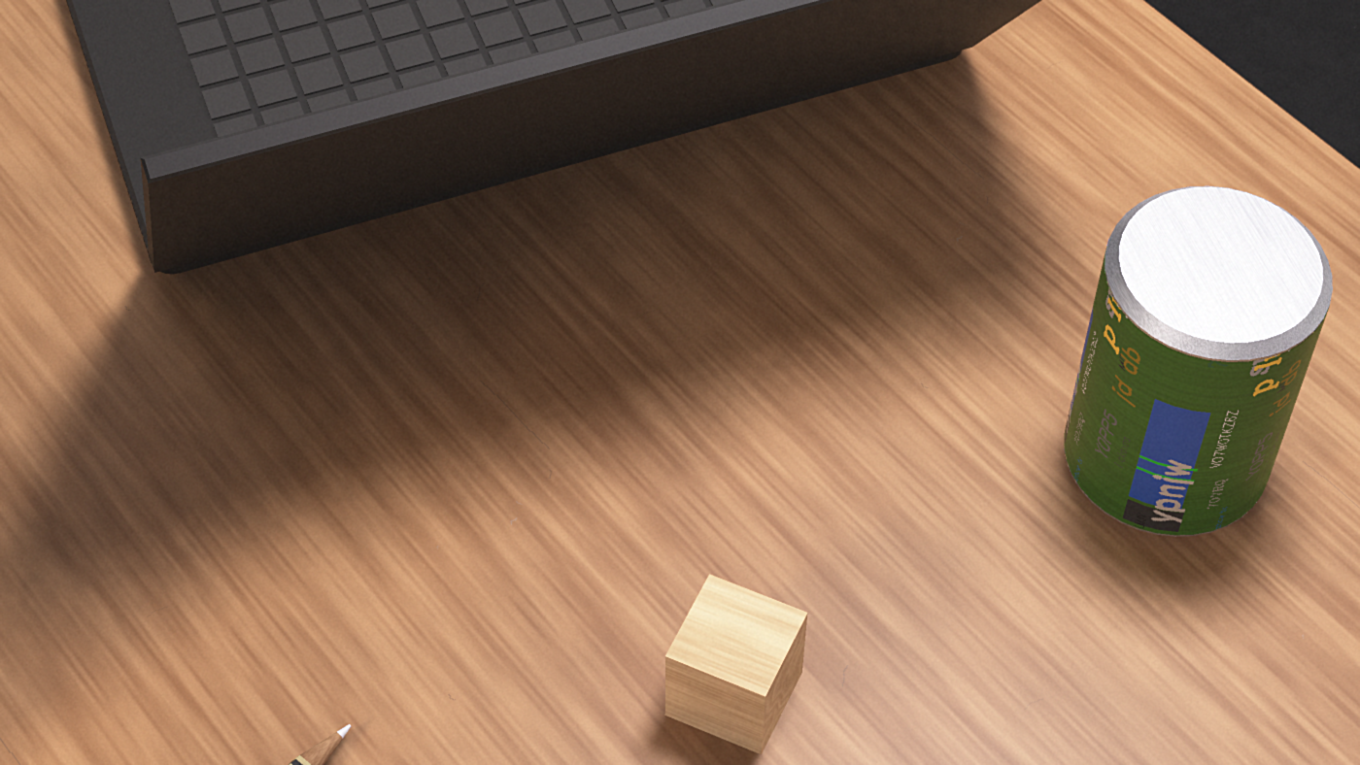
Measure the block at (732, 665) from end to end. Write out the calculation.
Physical size ≈ 5.0 cm
Endpoints: (706, 731), (762, 595)
Apparent size = √((762 - 706)² + (731 - 595)²) = 147 px
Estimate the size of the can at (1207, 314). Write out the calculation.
Physical size ≈ 12.6 cm
Endpoints: (1153, 533), (1239, 190)
Apparent size = √((1239 - 1153)² + (533 - 190)²) = 354 px
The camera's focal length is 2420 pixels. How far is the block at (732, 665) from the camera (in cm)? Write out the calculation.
Depth = focal length × physical size / apparent size = 2420 × 5.0 / 147 = 82.3 cm
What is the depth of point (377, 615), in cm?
83.3
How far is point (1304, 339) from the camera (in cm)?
77.4
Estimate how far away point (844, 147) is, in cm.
96.6
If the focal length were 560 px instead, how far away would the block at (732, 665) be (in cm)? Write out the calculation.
Depth = focal length × physical size / apparent size = 560 × 5.0 / 147 = 19.0 cm
